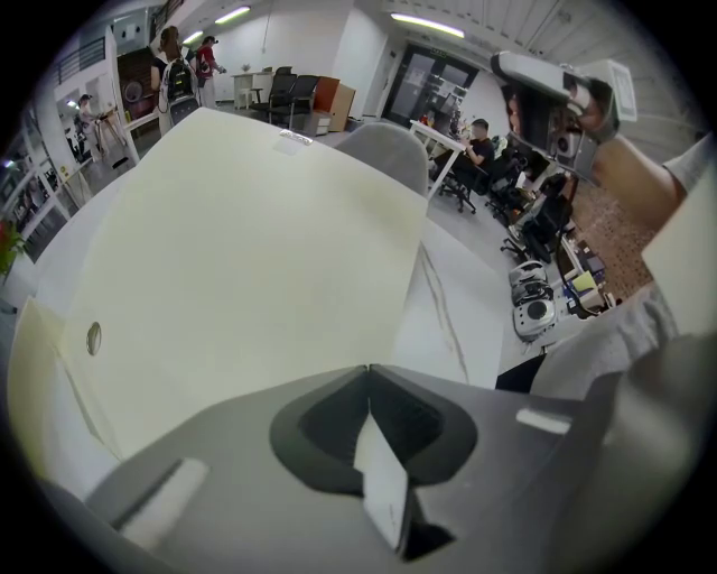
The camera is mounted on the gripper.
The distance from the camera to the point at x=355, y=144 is 48 cm.
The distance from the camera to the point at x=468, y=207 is 242 cm.
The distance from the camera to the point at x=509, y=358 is 117 cm.
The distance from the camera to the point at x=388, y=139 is 46 cm.
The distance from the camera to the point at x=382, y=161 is 51 cm.
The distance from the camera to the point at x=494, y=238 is 219 cm.
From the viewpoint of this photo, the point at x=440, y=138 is 128 cm away.
